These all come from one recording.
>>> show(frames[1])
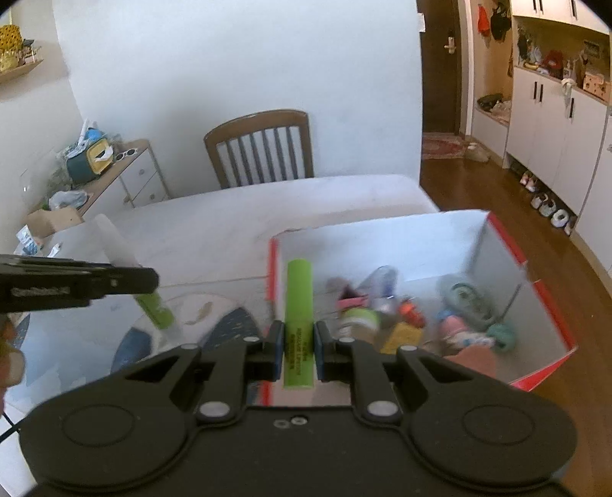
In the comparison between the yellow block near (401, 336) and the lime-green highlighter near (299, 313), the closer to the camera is the lime-green highlighter.
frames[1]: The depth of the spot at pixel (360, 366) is 8.0 centimeters.
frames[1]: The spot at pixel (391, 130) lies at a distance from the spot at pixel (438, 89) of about 181.5 centimeters.
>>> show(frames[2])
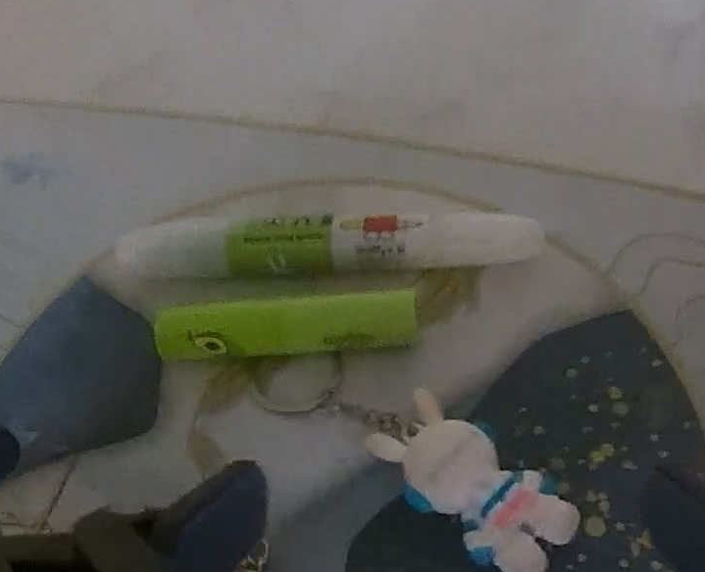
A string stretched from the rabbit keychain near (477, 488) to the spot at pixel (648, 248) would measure 10.8 centimeters.
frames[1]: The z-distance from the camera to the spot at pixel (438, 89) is 221.0 centimeters.
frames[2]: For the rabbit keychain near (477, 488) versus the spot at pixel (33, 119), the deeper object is the spot at pixel (33, 119).
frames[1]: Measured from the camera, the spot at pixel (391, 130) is 115.6 centimeters away.
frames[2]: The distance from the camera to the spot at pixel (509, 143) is 26.7 centimeters.
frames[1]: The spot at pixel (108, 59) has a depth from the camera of 81.8 centimeters.
